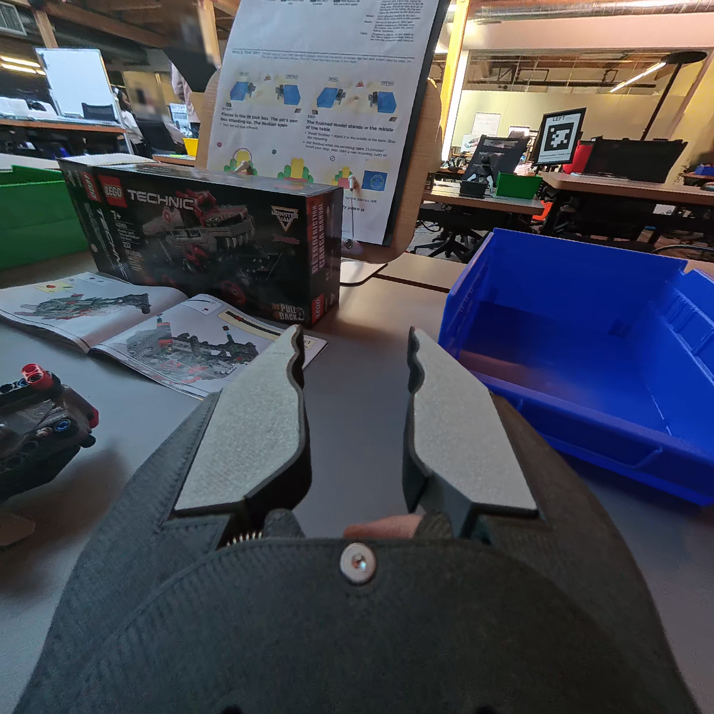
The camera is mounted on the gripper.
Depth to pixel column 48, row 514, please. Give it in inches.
Depth: 6.6 inches.
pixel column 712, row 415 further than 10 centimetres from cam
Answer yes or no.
yes
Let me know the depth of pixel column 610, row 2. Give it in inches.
About 159.4 inches.
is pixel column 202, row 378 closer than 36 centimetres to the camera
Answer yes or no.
yes
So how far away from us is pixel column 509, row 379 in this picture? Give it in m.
Maybe 0.305 metres.
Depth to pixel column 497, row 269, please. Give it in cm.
Its depth is about 42.6 centimetres.
